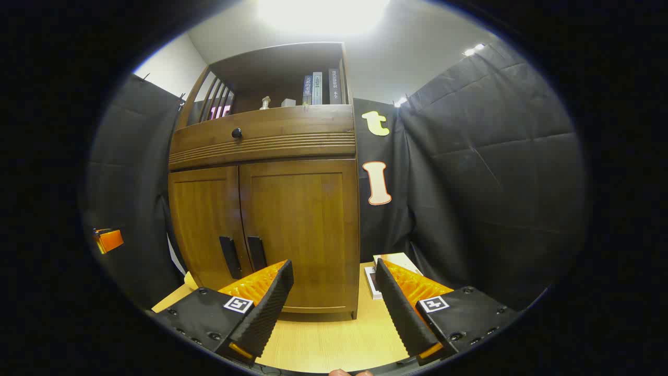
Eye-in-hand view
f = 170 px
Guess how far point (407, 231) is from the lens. Depth: 106 cm.
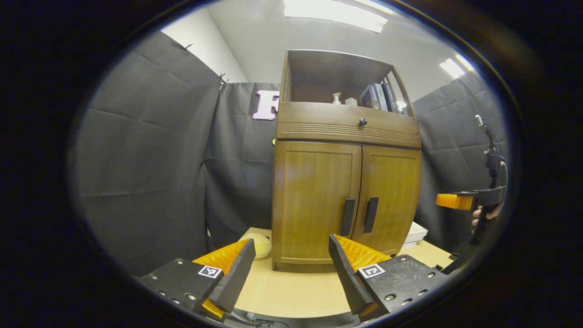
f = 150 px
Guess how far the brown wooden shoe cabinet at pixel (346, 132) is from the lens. Depth: 39 cm.
